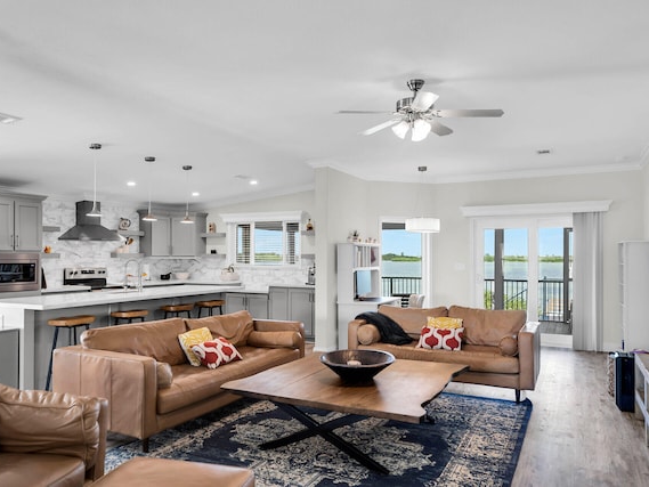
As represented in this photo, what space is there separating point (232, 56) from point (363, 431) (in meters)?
2.83

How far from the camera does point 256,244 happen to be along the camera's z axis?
939 centimetres

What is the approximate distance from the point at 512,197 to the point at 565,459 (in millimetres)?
5115

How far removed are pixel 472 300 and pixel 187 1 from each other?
667 cm

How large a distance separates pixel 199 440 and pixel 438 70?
10.3ft

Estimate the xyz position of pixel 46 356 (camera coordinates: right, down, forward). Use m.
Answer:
(-2.67, 1.08, 4.83)

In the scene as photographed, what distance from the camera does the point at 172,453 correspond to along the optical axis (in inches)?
135

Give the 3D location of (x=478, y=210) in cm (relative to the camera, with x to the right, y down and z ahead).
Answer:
(239, -52, 803)

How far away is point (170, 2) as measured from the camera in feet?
8.76

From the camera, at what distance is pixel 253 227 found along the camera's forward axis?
9.42m

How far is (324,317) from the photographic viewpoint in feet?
22.7

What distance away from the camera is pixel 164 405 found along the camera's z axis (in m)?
3.49

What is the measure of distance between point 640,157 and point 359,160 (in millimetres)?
3594

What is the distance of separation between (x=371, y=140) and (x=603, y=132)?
7.97 feet

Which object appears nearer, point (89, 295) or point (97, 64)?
point (97, 64)

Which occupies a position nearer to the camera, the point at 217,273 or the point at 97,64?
the point at 97,64

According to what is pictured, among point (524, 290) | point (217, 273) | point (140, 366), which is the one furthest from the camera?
point (217, 273)

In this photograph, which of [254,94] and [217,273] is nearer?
[254,94]

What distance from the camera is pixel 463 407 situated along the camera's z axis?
4510 millimetres

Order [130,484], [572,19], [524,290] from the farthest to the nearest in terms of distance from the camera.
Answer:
[524,290] → [572,19] → [130,484]

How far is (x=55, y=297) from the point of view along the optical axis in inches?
213

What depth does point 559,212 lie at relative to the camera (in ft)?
24.9

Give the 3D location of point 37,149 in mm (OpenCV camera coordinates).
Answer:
(-3235, -1053, 5676)
